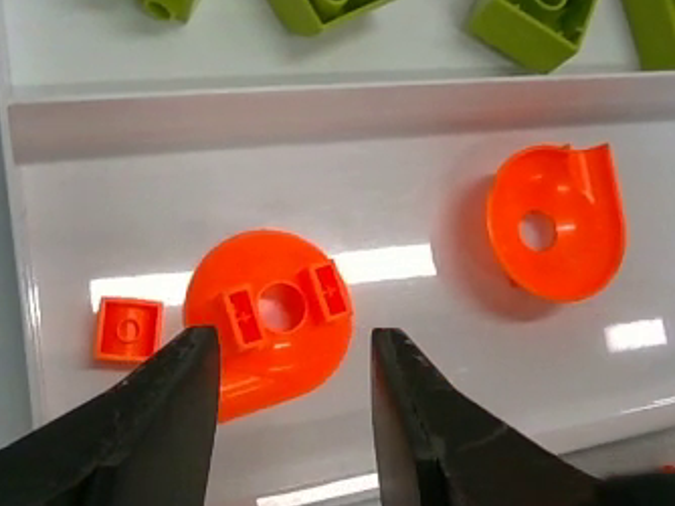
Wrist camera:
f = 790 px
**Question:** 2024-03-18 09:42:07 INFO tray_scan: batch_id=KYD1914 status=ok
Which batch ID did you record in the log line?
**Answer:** The batch ID in the log line is KYD1914.

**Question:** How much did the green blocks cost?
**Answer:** I can't tell what the green blocks cost from a photo.

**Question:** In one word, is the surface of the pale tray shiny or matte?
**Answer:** Shiny

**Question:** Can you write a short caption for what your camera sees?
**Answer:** A black two-fingered gripper hovers over a white tray holding orange plastic pieces, with green blocks in the section beyond.

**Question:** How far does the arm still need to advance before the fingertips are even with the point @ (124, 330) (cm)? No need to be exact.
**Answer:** 3 centimeters.

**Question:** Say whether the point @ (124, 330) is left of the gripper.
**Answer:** Yes.

